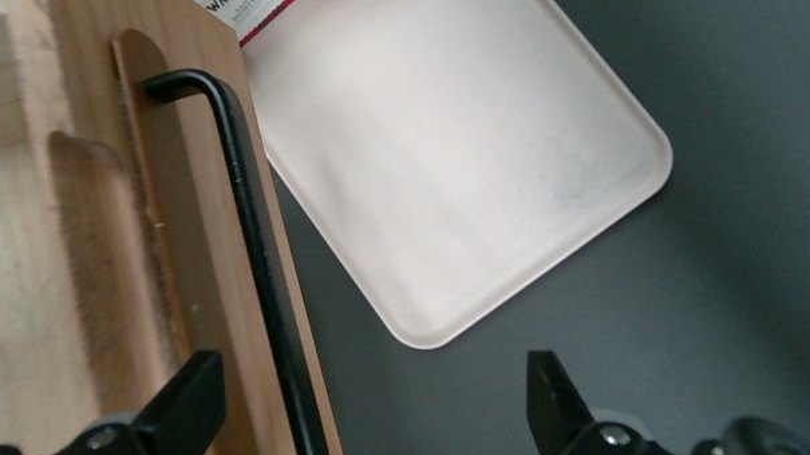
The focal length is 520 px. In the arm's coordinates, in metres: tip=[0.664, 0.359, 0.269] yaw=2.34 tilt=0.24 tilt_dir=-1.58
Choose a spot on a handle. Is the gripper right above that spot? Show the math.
Handle: at (256, 249)
Spot straight below the gripper: (451, 257)
Gap right in the picture ≈ -0.044 m
Gap up in the picture ≈ 0.032 m
Picture right, in the arm's axes = (cos(yaw), sin(yaw)) = (cos(2.34), sin(2.34)) = (-0.696, 0.718)
Picture up, in the arm's axes = (-sin(yaw), cos(yaw)) = (-0.718, -0.696)
Move = gap right · picture right + gap up · picture up = -0.044 · (-0.696, 0.718) + 0.032 · (-0.718, -0.696) = (0.008, -0.054) m
New position = tip + move = (0.664, 0.359) + (0.008, -0.054) = (0.672, 0.305) m
Distance to move = √(0.008² + (-0.054)²) = 0.055 m
Lined up (within 0.02 m)? 0.055 ≥ 0.02, so no
